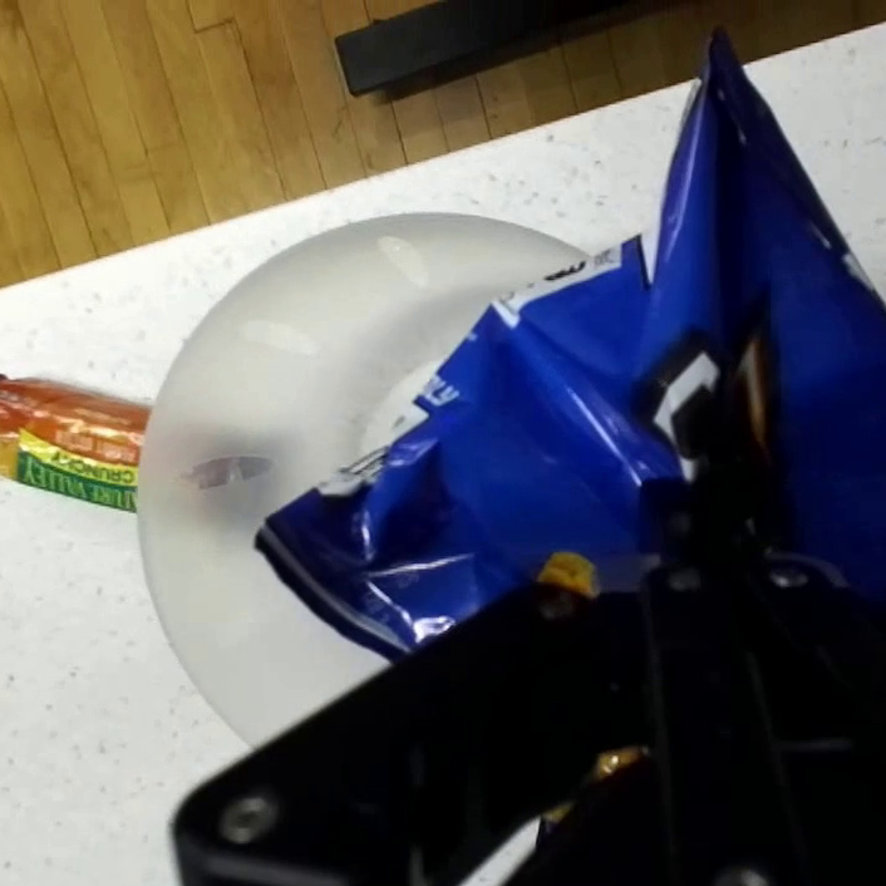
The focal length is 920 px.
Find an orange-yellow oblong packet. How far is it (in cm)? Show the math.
Location: (64, 439)
Edge pixels: (43, 489), (70, 386)
Size in pixels = sqrt((70 - 43)^2 + (489 - 386)^2) = 106 px
Physical size ≈ 4.4 cm
Depth = focal length * physical size / size in pixels = 920 * 4.4 / 106 = 38.2 cm
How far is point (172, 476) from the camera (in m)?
0.306
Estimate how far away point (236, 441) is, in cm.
33.4
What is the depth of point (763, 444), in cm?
15.0
